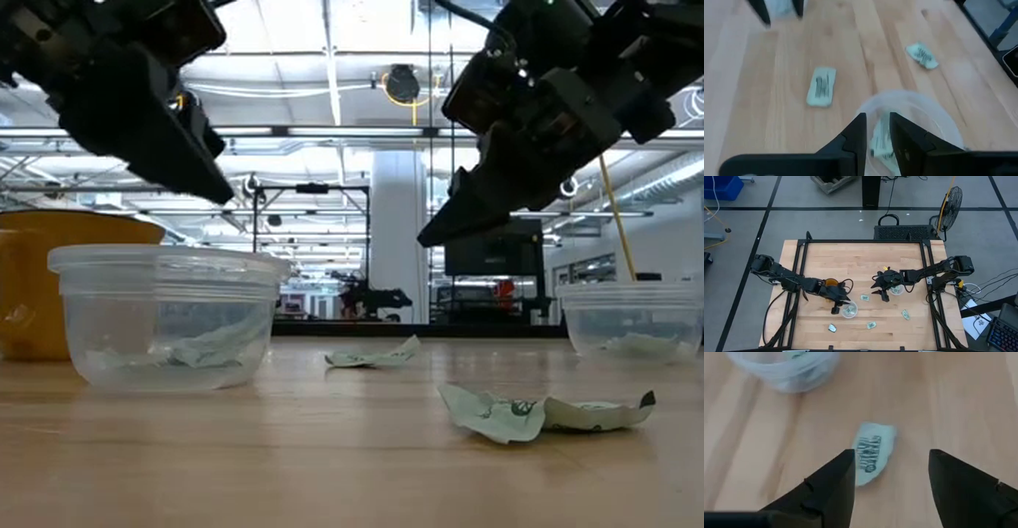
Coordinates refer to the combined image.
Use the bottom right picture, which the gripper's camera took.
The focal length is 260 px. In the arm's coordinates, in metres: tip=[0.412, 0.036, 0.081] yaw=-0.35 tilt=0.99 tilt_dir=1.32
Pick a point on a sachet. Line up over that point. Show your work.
Sachet: at (872, 453)
Spot straight below the gripper: (900, 515)
Error right in the image ≈ -0.018 m
Error up in the image ≈ 0.046 m
Image right, in the arm's axes = (cos(yaw), sin(yaw)) = (cos(-0.35), sin(-0.35)) = (0.939, -0.343)
Image up, in the arm's axes = (-sin(yaw), cos(yaw)) = (0.343, 0.939)
Move = error right × image right + error up × image up = -0.018 × (0.939, -0.343) + 0.046 × (0.343, 0.939) = (-0.001, 0.049) m
Goal = tip + move = (0.412, 0.036) + (-0.001, 0.049) = (0.411, 0.085) m
Distance to move = √((-0.001)² + 0.049²) = 0.049 m
Lined up already (within 0.02 m)? 0.049 ≥ 0.02, so no
